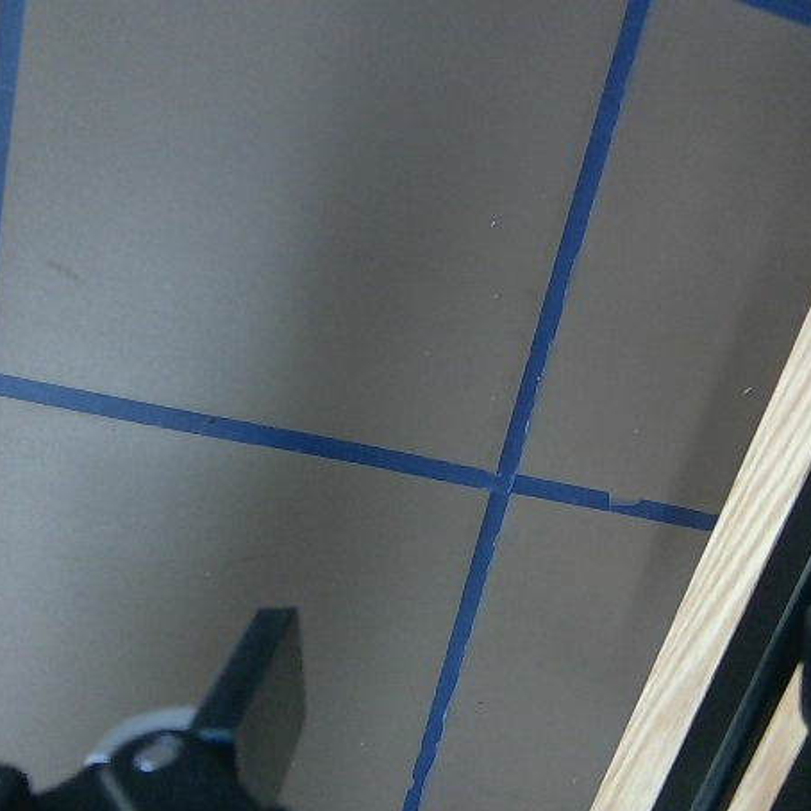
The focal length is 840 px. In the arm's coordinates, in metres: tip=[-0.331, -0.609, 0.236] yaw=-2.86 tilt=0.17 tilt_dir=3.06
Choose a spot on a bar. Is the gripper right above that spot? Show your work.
Bar: pixel (797, 606)
Going straight down, the gripper lands at: (445, 378)
Offset right in the image ≈ 0.036 m
Offset up in the image ≈ 0.013 m (measured in the arm's xy plane; from this camera angle, the point appears below the landing spot)
Image right, in the arm's axes = (cos(yaw), sin(yaw)) = (cos(-2.86), sin(-2.86)) = (-0.961, -0.278)
Image up, in the arm's axes = (-sin(yaw), cos(yaw)) = (0.278, -0.961)
Move = offset right × image right + offset up × image up = 0.036 × (-0.961, -0.278) + 0.013 × (0.278, -0.961) = (-0.031, -0.023) m
New position = tip + move = (-0.331, -0.609) + (-0.031, -0.023) = (-0.362, -0.632) m
Length of the move = √((-0.031)² + (-0.023)²) = 0.039 m
Lined up (within 0.02 m)? 0.039 ≥ 0.02, so no
